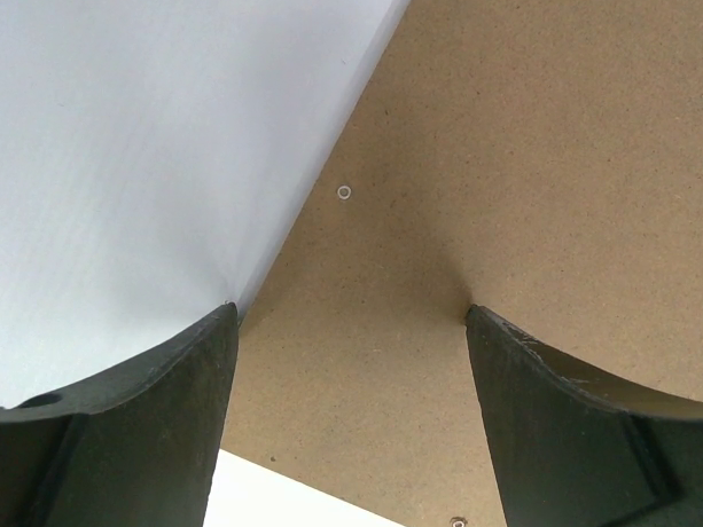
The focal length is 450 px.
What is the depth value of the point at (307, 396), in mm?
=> 150 millimetres
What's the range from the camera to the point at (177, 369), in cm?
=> 9.6 centimetres
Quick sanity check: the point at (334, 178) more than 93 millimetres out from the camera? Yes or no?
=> yes
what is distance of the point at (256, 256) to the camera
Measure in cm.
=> 13.9 centimetres
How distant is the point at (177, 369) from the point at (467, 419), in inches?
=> 3.9 inches
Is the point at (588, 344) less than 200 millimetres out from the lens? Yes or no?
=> yes
